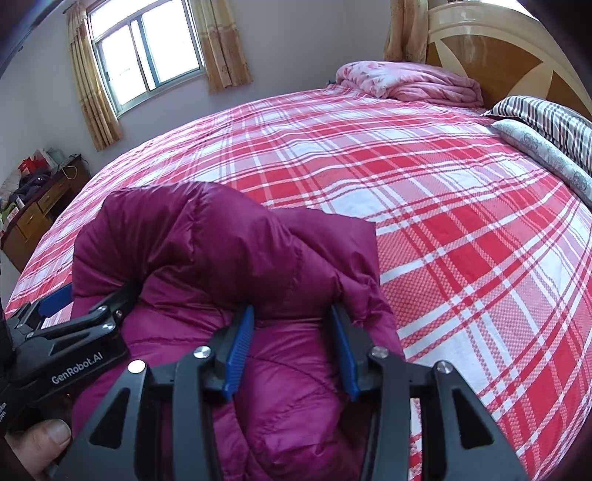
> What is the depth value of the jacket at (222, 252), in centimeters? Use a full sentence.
In this image, the depth of the jacket at (222, 252) is roughly 10.2 centimeters.
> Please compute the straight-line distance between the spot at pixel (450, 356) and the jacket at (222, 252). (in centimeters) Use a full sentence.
The distance of the spot at pixel (450, 356) from the jacket at (222, 252) is about 14.1 centimeters.
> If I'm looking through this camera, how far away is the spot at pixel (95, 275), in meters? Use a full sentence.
The spot at pixel (95, 275) lies at roughly 0.116 meters from the camera.
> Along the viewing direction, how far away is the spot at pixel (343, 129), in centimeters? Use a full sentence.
From the lens, the spot at pixel (343, 129) is about 37.7 centimeters away.
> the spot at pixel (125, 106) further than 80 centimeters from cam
yes
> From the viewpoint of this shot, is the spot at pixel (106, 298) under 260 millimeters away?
yes
